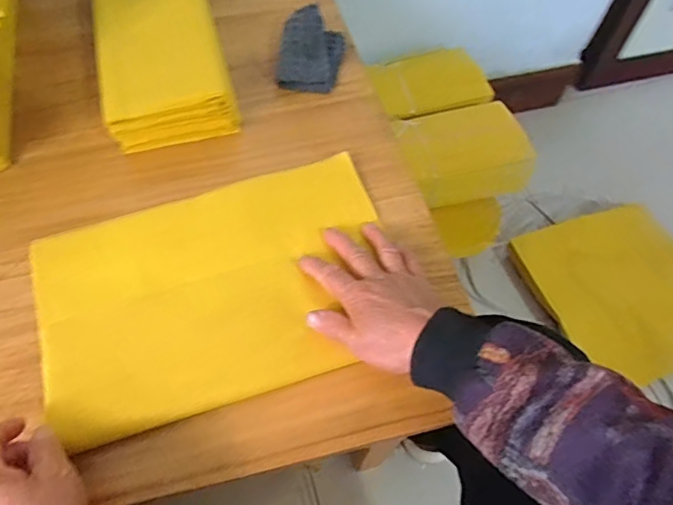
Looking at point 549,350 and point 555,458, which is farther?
point 549,350

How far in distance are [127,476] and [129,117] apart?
1.056 feet

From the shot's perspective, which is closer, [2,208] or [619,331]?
[2,208]

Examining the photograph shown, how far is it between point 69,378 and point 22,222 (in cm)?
17.7

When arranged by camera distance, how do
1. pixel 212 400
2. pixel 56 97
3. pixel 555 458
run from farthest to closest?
pixel 56 97 > pixel 212 400 > pixel 555 458

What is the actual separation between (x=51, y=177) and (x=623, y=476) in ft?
1.750

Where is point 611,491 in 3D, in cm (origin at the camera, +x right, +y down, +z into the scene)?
(15.6, 13.6, 31.3)

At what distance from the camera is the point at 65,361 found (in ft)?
1.336

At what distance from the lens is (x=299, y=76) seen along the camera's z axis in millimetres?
571

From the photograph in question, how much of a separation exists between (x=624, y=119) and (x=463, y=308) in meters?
1.309

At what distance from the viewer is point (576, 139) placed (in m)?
1.653

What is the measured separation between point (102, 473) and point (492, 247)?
33.67 inches

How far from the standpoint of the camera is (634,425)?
31.5 centimetres

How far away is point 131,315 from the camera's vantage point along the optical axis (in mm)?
439

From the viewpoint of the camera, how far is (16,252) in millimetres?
471

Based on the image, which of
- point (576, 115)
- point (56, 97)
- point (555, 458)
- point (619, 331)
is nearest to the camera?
point (555, 458)

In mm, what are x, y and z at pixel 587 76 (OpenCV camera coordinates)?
(647, -457, 1417)

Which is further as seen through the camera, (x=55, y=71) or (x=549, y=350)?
(x=55, y=71)

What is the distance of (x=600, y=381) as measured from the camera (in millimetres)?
332

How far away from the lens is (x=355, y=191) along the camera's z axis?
1.707ft

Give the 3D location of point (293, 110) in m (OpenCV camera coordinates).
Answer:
(-0.048, -0.158, 0.586)

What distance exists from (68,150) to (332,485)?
61.6cm

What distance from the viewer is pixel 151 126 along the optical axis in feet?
1.665
